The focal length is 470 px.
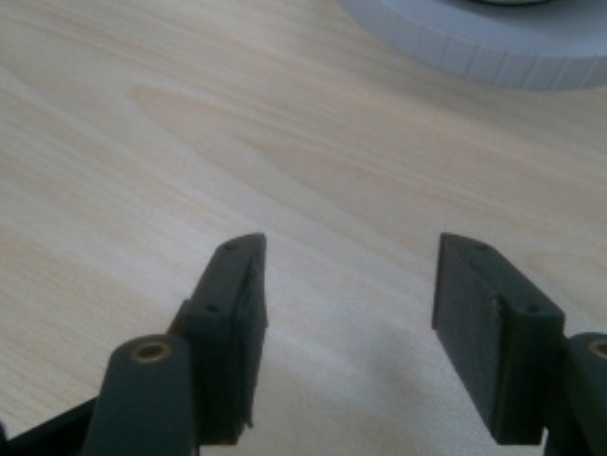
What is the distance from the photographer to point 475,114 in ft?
0.54

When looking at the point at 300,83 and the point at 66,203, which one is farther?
the point at 300,83

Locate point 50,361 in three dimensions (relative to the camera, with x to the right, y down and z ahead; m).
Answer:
(-0.070, 0.037, 0.129)

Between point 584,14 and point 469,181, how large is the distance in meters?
0.08

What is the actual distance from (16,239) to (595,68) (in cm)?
20.0

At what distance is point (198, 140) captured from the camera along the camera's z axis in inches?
6.32

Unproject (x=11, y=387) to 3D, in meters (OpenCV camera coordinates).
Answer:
(-0.079, 0.043, 0.126)

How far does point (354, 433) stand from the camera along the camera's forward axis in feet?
0.40

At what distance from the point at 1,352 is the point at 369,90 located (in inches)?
5.60

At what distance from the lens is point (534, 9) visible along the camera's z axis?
0.545ft

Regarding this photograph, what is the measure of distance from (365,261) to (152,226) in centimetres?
6.6

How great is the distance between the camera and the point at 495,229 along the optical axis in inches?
5.76

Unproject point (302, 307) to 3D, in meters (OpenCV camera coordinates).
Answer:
(0.000, 0.023, 0.136)

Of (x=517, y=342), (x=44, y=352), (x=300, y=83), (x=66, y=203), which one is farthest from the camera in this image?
(x=300, y=83)

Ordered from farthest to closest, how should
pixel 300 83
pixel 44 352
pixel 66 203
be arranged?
pixel 300 83 → pixel 66 203 → pixel 44 352

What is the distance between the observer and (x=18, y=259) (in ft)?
0.47

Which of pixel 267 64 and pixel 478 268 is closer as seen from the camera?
pixel 478 268

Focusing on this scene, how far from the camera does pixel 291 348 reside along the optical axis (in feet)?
0.43

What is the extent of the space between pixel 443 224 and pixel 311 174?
0.04 metres

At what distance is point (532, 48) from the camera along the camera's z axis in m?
0.16

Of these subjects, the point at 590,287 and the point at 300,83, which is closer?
the point at 590,287

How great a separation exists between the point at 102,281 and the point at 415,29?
134 millimetres

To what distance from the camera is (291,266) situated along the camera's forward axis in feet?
0.46
